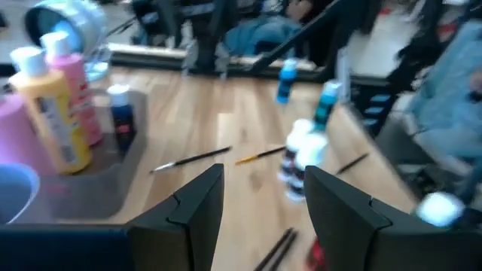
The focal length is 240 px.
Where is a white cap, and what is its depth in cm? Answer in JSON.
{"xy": [27, 56], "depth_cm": 25.8}
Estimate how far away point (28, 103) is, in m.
0.273
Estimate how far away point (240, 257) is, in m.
0.279
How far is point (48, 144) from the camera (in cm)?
30.9
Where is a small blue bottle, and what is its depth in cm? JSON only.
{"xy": [288, 71], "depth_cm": 56.1}
